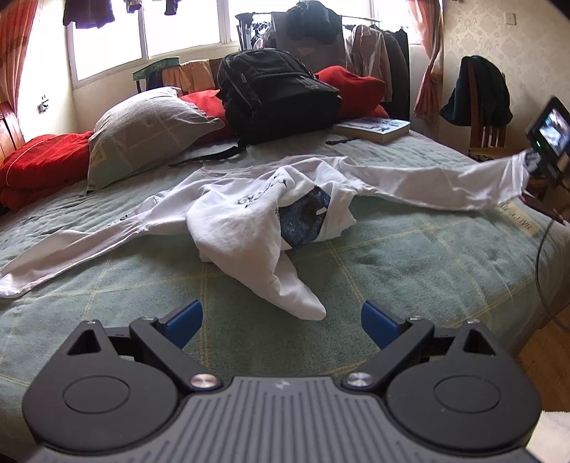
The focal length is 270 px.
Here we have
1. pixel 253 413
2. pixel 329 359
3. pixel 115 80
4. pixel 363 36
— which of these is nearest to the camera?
pixel 253 413

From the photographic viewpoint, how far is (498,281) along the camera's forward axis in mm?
253

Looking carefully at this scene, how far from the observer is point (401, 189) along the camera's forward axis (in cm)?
39.2

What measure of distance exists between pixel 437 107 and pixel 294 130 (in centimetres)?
166.1

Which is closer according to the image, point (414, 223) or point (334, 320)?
point (334, 320)

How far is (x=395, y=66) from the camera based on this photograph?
159.0 centimetres

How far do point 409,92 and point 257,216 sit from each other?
2177mm

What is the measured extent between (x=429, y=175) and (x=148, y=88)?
6.454ft

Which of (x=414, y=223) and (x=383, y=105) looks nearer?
(x=414, y=223)

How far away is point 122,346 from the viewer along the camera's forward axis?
0.077m

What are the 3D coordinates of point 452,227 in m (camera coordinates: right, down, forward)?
(0.257, -0.019, 0.342)

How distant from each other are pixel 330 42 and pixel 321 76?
1.060m

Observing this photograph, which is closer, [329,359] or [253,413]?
[253,413]

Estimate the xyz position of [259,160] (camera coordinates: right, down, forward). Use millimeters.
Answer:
(-53, -189, 612)

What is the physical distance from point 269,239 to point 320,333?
9.5 centimetres

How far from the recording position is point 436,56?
137.9cm

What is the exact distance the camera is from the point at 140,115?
681 mm

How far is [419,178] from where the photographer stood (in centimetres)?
38.9

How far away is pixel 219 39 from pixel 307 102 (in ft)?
6.835

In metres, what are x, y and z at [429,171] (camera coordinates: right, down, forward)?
(0.248, -0.115, 0.388)

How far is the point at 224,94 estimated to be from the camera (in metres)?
0.713

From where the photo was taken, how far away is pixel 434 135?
176.9 centimetres

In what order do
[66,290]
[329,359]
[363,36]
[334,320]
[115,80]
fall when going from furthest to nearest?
[115,80] > [363,36] > [66,290] > [334,320] > [329,359]
